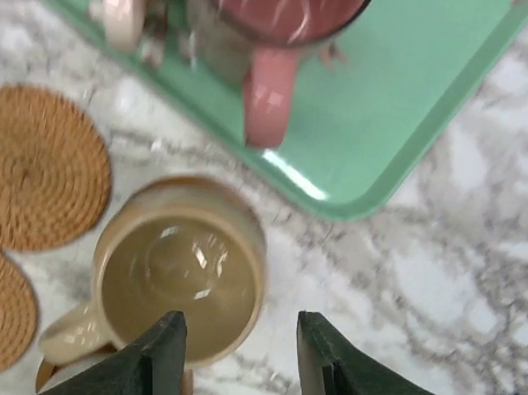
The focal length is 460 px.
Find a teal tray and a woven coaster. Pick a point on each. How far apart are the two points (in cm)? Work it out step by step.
Teal tray: at (425, 42), depth ≈ 32.1 cm
Woven coaster: at (22, 157), depth ≈ 29.3 cm
Gap across the image ≈ 28.6 cm
Depth gap = 32.1 − 29.3 = 2.8 cm
Distance = √(gap across the image² + depth gap²) = √(28.6² + 2.8²) = 28.7 cm
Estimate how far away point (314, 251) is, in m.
0.340
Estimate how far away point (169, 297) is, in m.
0.314
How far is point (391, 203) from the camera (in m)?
0.342
